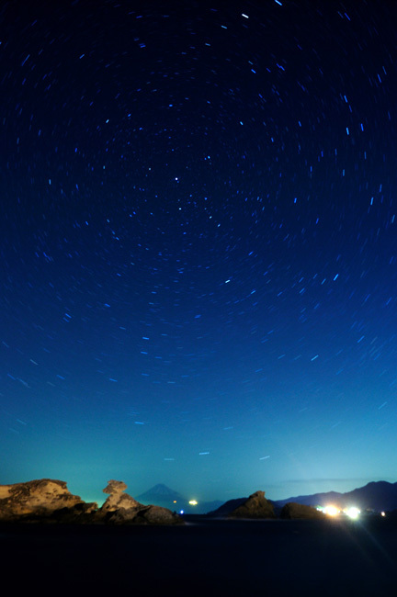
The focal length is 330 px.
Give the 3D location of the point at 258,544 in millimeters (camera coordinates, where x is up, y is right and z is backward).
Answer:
(-32043, 7846, -42562)

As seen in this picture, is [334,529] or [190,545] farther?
[334,529]

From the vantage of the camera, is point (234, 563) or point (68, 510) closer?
point (234, 563)

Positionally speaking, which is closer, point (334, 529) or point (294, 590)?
point (294, 590)

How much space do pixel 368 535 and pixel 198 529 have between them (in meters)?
34.8

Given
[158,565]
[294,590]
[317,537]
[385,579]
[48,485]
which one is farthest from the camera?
[48,485]

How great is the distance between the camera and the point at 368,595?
17.2 meters

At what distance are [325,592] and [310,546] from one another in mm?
26878

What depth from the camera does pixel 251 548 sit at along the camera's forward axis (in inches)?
1494

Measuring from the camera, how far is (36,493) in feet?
250

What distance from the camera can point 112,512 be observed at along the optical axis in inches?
2997

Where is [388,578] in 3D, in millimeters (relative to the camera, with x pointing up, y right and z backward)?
(-19041, 12913, -22219)

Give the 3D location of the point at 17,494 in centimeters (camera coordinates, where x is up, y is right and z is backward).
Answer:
(-4537, -4197, -7550)

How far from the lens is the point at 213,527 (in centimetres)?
7956

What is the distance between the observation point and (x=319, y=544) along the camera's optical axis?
42781 millimetres

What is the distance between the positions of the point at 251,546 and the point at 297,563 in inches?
612

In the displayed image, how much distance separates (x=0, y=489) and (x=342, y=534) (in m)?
72.9

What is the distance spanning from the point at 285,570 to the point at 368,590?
25.8 feet

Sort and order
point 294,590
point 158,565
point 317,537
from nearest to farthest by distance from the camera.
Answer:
point 294,590, point 158,565, point 317,537

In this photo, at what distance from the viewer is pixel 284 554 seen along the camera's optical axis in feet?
111

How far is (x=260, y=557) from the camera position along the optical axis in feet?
100

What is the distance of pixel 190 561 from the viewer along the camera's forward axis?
91.6ft

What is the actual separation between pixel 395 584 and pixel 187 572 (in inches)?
528
